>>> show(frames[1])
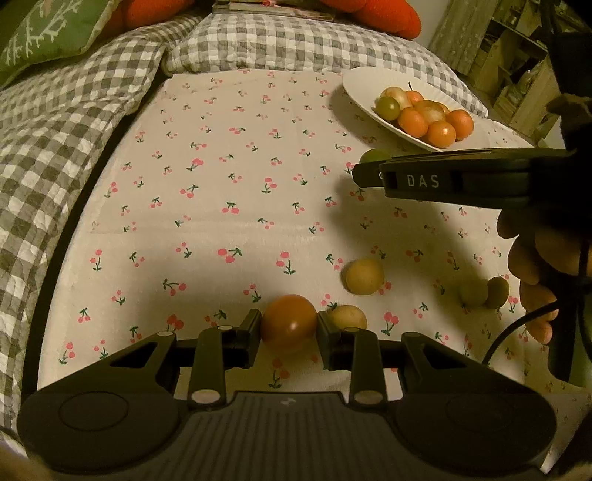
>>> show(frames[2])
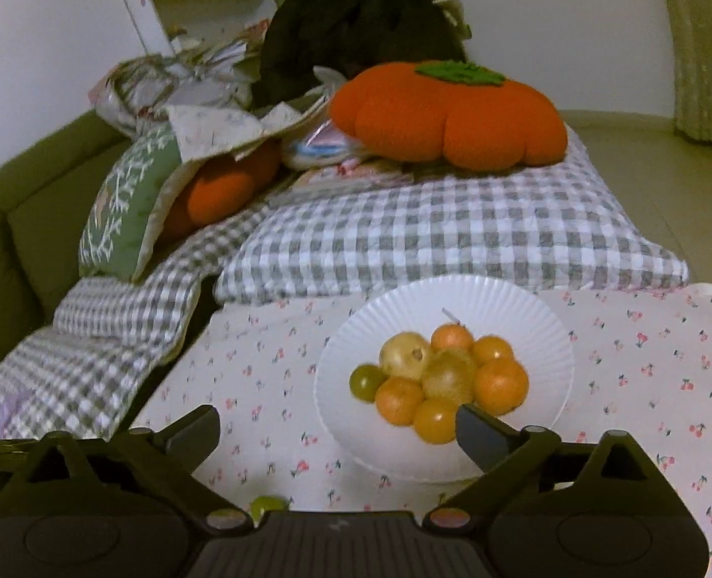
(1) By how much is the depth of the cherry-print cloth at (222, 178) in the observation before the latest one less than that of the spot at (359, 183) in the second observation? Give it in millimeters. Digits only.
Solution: 324
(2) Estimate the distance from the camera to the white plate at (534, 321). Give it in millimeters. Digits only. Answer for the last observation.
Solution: 296
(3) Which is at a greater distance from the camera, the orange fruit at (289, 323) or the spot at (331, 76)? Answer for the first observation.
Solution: spot at (331, 76)
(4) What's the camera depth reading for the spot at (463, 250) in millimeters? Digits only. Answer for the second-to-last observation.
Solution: 226
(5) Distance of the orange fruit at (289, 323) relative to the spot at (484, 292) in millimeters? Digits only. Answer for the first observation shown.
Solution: 171
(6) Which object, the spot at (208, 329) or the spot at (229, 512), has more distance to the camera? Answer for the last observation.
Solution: spot at (208, 329)
